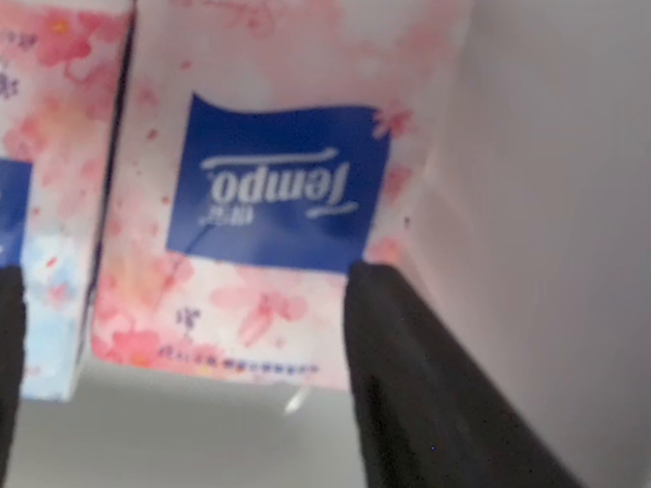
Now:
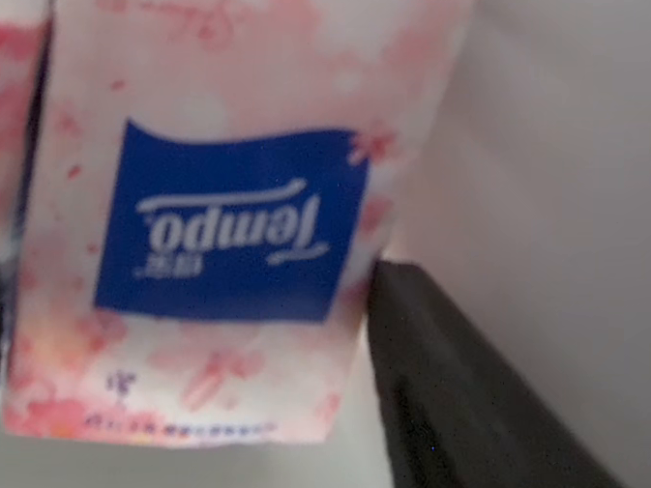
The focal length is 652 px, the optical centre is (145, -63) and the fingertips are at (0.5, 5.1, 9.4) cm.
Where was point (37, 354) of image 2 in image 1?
[120, 290]
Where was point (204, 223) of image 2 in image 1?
[255, 179]
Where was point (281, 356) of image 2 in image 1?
[320, 303]
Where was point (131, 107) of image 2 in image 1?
[195, 83]
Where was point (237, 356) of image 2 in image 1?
[283, 299]
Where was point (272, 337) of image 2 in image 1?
[312, 285]
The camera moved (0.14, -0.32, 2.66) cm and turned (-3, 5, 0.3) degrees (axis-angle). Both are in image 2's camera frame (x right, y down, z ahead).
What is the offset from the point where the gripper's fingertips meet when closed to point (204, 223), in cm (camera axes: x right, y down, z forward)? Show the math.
Same point in image 1: (255, 179)
Lens distortion: small
Corrected for the turn = (255, 179) rotated by (3, -5, -0.3) degrees = (197, 138)
Shift in y = 138 - 223 = -85 px
Pixels from centre = 138 - (-63) = 201 px
Depth = (focal length * move down - pixels from centre * move ahead) / shift = (652 * (-0.32) - 201 * 2.66) / (-85) = (-208.64 - 534.66) / (-85) = -743.3 / (-85) = 8.7 cm
Right of the camera: about 0.8 cm
Down from the camera: about 3.6 cm
Offset = (right, down, depth) - fingertips = (0.8, 3.6, 8.7) - (0.5, 5.1, 9.4) = (0.3, -1.5, -0.7) cm
Between the fingers? maybe
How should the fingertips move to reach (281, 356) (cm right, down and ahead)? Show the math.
Same point in image 1: (320, 303)
Lens distortion: small
Corrected for the turn = (320, 303) rotated by (3, -5, -0.3) degrees = (258, 252)
Shift in y = 252 - 356 = -104 px
Pixels from centre = 252 - (-63) = 315 px
Depth = (focal length * move down - pixels from centre * move ahead) / shift = (652 * (-0.32) - 315 * 2.66) / (-104) = (-208.64 - 837.9) / (-104) = -1046.54 / (-104) = 10.1 cm
Right of the camera: about 2.1 cm
Down from the camera: about 6.1 cm
Offset = (right, down, depth) - fingertips = (2.1, 6.1, 10.1) - (0.5, 5.1, 9.4) = (1.6, 1.0, 0.7) cm
Between the fingers? maybe
